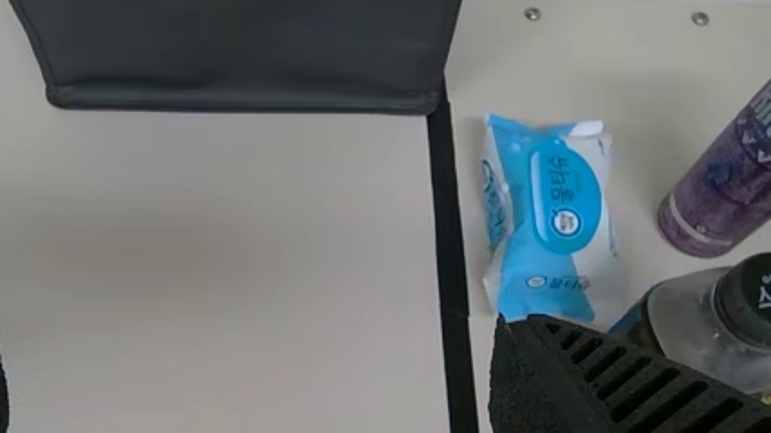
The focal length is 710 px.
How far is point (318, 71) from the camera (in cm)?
50.9
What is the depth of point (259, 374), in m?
0.454
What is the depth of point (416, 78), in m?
0.515
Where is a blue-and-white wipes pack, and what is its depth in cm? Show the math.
Position in the image: (557, 266)
Opposite edges: (488, 222), (609, 219)
Apparent size = √((609 − 488)² + (222 − 219)²) = 121 px
Real size ≈ 7.8 cm
Distance from the camera = focal length × real size / apparent size = 710 × 7.8 / 121 = 45.8 cm
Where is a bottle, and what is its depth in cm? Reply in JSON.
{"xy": [733, 323], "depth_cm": 30.4}
